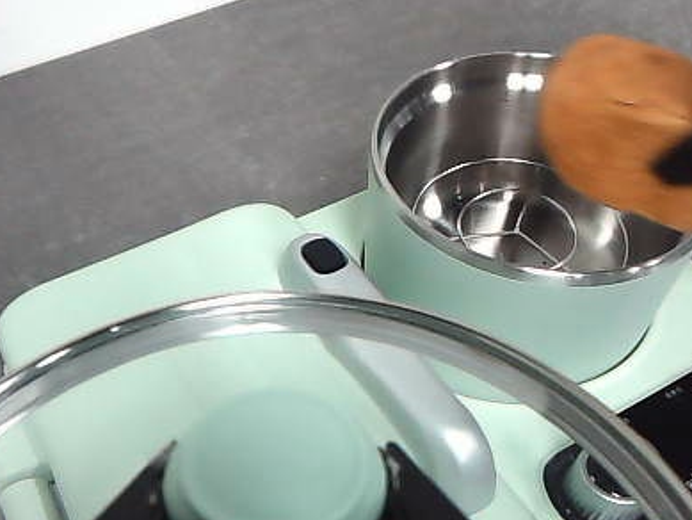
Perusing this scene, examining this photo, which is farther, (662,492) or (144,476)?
(662,492)

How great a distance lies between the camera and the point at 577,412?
16.6 cm

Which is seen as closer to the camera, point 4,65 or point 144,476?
point 144,476

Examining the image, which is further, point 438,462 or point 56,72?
point 56,72

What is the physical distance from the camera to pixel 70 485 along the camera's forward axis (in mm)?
325

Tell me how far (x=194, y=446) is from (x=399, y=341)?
91mm

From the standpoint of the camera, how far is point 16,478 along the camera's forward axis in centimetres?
33.7

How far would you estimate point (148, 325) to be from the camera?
174mm

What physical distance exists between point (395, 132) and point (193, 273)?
12.5 cm

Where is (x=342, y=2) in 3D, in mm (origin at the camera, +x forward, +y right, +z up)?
(740, -4, 232)

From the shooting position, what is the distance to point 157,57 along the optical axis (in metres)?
0.68

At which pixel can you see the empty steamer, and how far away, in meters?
(514,212), 0.450 meters

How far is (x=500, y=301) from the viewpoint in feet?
1.16

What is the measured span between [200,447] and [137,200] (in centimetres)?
48.2

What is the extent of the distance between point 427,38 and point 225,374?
0.44 meters

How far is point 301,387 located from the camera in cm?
35.6

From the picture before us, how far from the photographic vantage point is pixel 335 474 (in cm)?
9.7

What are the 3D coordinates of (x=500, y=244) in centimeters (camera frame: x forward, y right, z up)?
(44.1, 8.2, 0.8)
